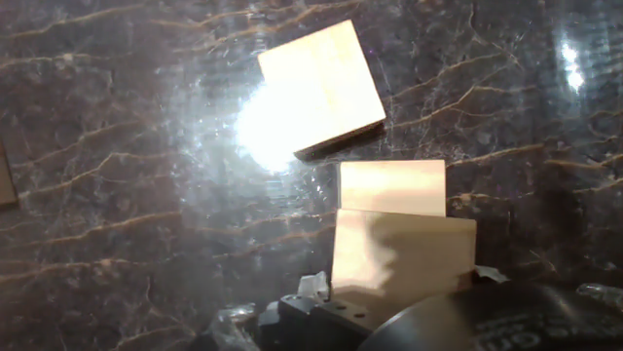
Width across the block at (314, 68), please.
2.1 inches

Where along the depth axis is the block at (314, 68), counting from the camera?
10.0 inches

